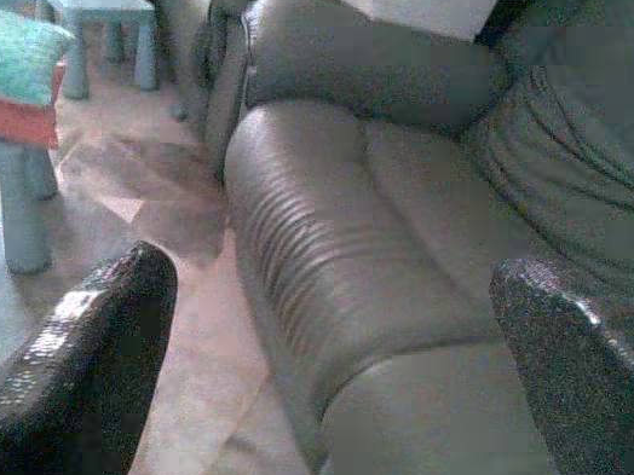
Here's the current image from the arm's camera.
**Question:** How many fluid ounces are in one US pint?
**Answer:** 16 fluid ounces

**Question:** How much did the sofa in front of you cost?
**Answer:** Can't tell from the photo.

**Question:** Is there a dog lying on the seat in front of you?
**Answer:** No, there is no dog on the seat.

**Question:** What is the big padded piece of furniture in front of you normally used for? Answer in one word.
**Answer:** Sitting

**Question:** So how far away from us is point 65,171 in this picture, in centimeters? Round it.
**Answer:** about 133 centimetres

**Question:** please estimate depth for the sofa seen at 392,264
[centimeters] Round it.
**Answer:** about 66 centimetres

